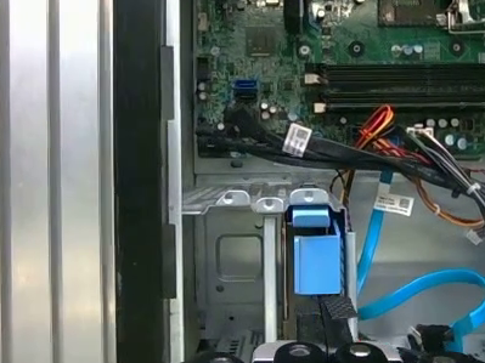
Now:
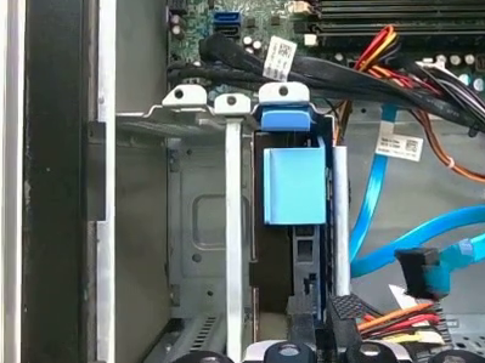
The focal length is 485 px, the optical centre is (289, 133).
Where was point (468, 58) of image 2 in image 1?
[453, 121]
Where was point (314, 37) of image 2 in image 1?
[322, 105]
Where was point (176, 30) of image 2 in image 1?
[203, 96]
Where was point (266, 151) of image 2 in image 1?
[296, 238]
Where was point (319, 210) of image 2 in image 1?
[335, 285]
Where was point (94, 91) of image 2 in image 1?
[165, 200]
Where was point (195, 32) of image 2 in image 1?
[217, 95]
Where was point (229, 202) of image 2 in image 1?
[266, 273]
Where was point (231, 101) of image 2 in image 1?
[269, 203]
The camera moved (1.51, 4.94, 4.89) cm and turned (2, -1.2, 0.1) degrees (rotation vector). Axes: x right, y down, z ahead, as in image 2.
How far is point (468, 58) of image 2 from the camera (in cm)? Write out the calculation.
In image 1: (453, 121)
Lens distortion: small
Without the rotation = (453, 121) rotated by (-2, 1.2, -0.1) degrees = (464, 138)
Parallax in y = 138 - 58 = 80 px
Pixels from centre = 138 - 133 = 5 px
Depth = (focal length * move down - pixels from centre * move ahead) / parallax = (485 * 4.94 - 5 * 4.89) / 80 = (2395.9 - 24.45) / 80 = 2371.45 / 80 = 29.6 cm
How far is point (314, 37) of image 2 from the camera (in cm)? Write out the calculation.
In image 1: (322, 105)
Lens distortion: small
Without the rotation = (322, 105) rotated by (-2, 1.2, -0.1) degrees = (332, 122)
Parallax in y = 122 - 37 = 85 px
Pixels from centre = 122 - 133 = -11 px
Depth = (focal length * move down - pixels from centre * move ahead) / parallax = (485 * 4.94 - (-11) * 4.89) / 85 = (2395.9 - (-53.79)) / 85 = 2449.69 / 85 = 28.8 cm
